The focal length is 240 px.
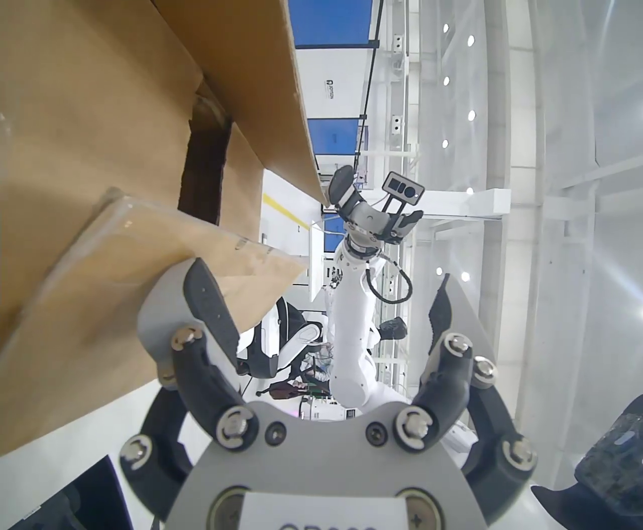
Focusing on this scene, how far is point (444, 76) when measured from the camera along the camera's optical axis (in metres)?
5.723

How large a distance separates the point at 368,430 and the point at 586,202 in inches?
225.77

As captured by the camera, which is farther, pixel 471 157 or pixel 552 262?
pixel 471 157

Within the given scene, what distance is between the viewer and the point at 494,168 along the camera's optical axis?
511.6cm

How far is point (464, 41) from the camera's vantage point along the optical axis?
207.48 inches

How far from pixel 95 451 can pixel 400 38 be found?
785.4 centimetres

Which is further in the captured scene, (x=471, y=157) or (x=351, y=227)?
(x=471, y=157)

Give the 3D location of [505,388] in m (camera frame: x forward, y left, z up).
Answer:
(4.907, -3.804, -2.632)

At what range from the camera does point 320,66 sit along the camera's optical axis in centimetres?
262.1

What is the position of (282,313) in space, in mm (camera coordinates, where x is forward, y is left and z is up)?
(2295, 425, -467)

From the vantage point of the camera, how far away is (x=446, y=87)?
575.7cm

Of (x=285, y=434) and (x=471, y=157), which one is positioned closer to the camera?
(x=285, y=434)

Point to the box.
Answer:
[100,125]

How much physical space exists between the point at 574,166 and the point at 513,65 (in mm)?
2448

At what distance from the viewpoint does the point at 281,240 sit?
3303mm

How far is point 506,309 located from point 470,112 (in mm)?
4507

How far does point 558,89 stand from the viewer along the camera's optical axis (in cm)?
404.1

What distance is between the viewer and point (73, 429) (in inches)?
9.21
